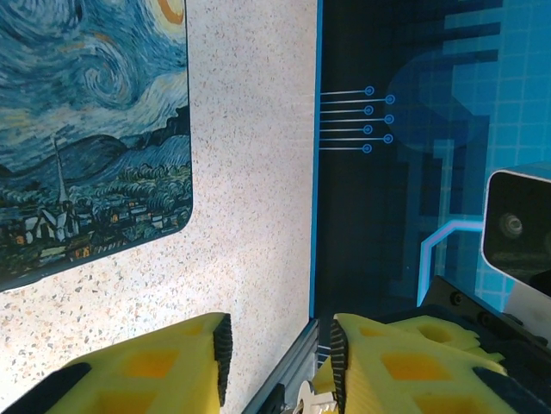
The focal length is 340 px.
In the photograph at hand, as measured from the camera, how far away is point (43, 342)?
7.27 inches

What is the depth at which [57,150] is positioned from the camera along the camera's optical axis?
11.2 cm

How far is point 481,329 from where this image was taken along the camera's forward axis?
0.13m

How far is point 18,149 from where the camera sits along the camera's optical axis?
0.330ft

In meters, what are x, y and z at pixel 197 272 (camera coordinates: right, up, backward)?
(-0.073, -0.062, -0.316)

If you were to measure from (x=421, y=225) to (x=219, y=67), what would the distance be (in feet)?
1.60

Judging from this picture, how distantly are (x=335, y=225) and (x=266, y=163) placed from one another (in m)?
0.31

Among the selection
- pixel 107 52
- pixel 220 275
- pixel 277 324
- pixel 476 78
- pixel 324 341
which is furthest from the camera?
pixel 324 341

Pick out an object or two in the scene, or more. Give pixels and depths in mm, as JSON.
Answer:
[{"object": "key", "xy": [312, 396], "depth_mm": 99}, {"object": "box", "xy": [87, 129], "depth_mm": 121}]

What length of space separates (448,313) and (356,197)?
55.5 cm

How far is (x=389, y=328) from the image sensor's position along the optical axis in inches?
3.12

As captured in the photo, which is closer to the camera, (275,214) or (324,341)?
(275,214)

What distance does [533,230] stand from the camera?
0.393 feet

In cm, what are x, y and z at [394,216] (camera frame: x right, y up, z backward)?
(23.4, -2.0, -65.6)

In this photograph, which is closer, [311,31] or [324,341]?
[311,31]

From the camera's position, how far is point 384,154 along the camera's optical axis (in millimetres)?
653

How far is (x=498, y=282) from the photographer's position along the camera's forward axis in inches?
23.44

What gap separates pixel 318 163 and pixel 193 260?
437 millimetres
